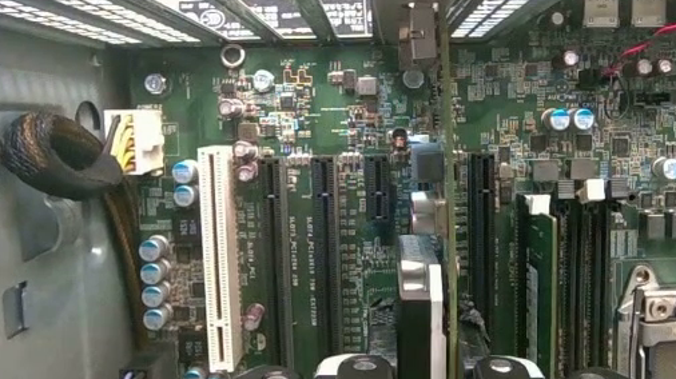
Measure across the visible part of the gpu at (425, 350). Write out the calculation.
Physical span ≈ 1.2 cm
Edge pixels: (398, 351), (446, 350)
Span in pixels = √((446 − 398)² + (351 − 350)²) = 48 px
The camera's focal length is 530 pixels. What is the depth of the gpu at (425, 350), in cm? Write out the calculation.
Depth = focal length × physical span ÷ span in pixels = 530 × 1.2 ÷ 48 = 13.2 cm
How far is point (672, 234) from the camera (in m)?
0.210
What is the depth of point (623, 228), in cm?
21.4
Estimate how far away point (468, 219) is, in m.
0.210
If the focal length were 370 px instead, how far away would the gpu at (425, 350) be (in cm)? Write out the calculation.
Depth = focal length × physical span ÷ span in pixels = 370 × 1.2 ÷ 48 = 9.2 cm
